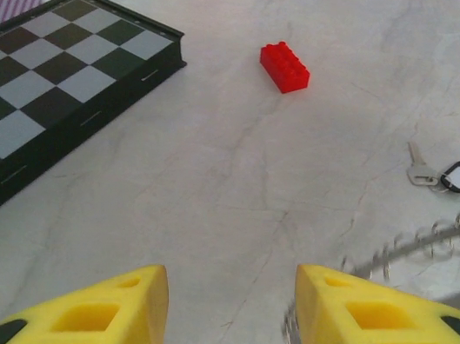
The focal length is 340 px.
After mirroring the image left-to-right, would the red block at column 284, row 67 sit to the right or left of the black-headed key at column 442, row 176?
right
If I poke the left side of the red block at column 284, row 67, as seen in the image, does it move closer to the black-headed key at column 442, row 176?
yes
